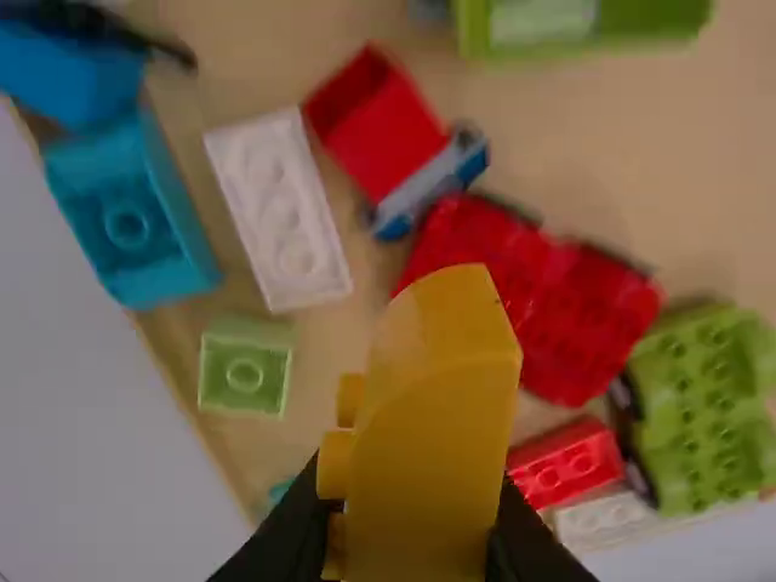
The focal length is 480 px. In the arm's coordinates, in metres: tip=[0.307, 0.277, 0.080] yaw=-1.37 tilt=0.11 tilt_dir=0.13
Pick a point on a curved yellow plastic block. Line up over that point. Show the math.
Curved yellow plastic block: pixel (424, 472)
Where the gripper would land: (400, 467)
Gap right in the image ≈ 0.002 m
Gap up in the image ≈ 0.022 m
Image right, in the arm's axes = (cos(yaw), sin(yaw)) = (cos(-1.37), sin(-1.37)) = (0.199, -0.980)
Image up, in the arm's axes = (-sin(yaw), cos(yaw)) = (0.980, 0.199)
Move = gap right × image right + gap up × image up = 0.002 × (0.199, -0.980) + 0.022 × (0.980, 0.199) = (0.022, 0.002) m
New position = tip + move = (0.307, 0.277) + (0.022, 0.002) = (0.329, 0.279) m
Length of the move = √(0.022² + 0.002²) = 0.022 m
Lined up before moving (within 0.02 m)? 0.022 ≥ 0.02, so no
